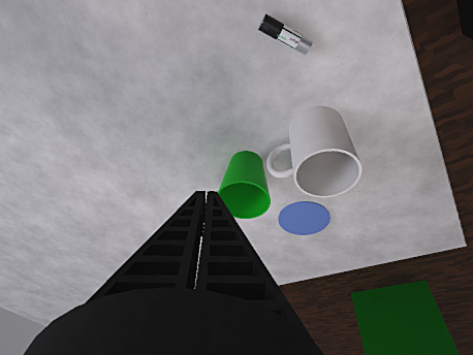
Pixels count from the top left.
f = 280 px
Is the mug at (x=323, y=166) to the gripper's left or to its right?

Right.

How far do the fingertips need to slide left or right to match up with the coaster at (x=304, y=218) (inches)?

Right by 6.7 inches.

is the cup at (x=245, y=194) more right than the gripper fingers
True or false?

True.

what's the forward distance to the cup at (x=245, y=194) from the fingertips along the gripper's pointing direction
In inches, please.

Roughly 10.5 inches.

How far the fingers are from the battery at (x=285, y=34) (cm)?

Roughly 24.7 centimetres.

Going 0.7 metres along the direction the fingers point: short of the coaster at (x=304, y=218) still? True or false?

False.

